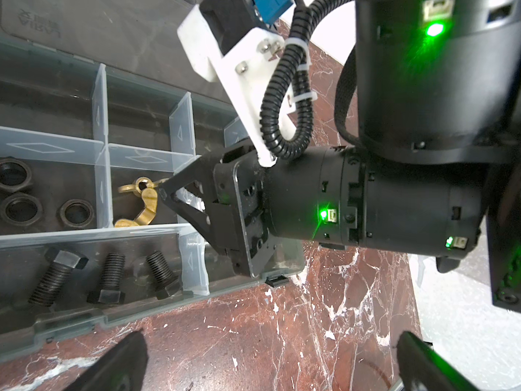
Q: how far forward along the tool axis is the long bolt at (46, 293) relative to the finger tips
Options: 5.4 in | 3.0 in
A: 3.0 in
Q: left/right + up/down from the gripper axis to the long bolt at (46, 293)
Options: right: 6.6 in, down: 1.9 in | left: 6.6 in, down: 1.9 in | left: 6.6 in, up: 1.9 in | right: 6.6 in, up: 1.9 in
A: left: 6.6 in, down: 1.9 in
